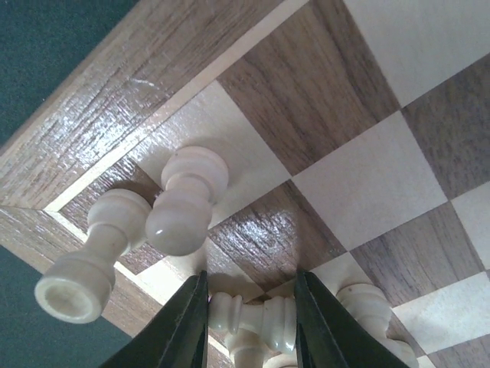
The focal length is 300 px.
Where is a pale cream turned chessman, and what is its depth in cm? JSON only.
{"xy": [73, 290], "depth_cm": 5.7}
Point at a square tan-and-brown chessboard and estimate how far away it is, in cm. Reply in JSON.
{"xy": [342, 110], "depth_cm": 6.9}
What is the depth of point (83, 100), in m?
0.070
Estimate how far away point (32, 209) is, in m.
0.086
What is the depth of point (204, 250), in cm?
9.0
